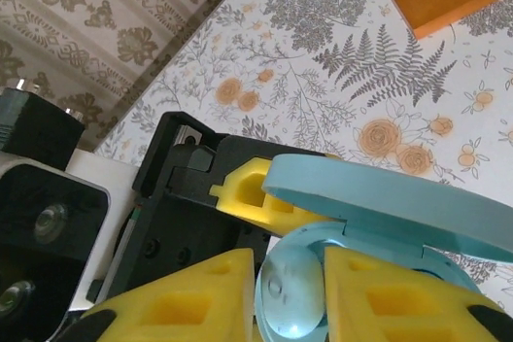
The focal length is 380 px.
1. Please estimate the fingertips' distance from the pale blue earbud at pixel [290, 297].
1.0 cm
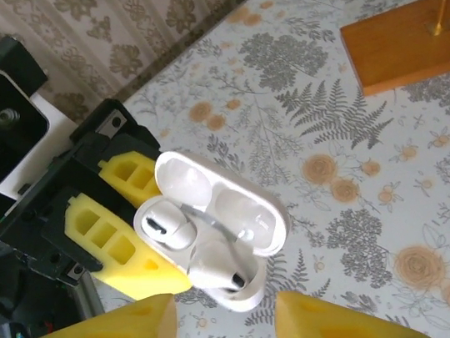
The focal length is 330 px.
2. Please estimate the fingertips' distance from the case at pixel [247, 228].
3.1 cm
